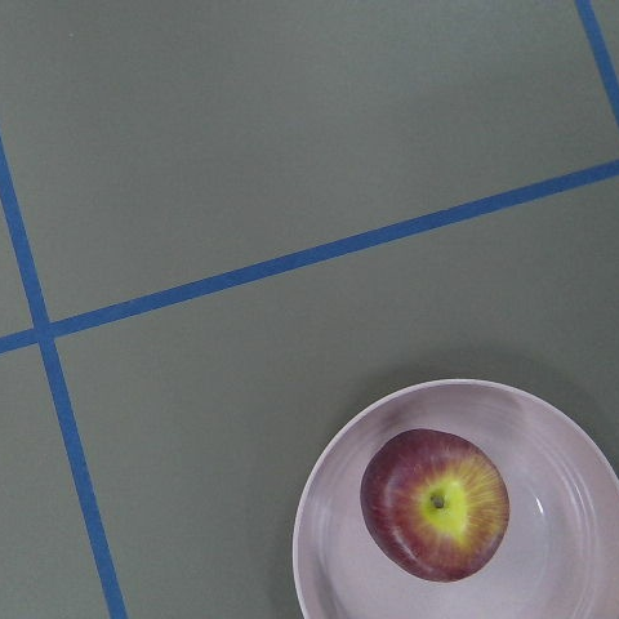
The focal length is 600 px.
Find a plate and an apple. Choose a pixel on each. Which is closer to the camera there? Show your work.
Plate: at (564, 561), depth: about 36.5 cm
Apple: at (435, 495), depth: about 30.5 cm
Compare the depths: 30.5 < 36.5
Closer to the camera: apple
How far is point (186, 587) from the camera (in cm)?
37.0
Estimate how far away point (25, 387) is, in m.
0.380
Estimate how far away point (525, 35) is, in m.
0.401
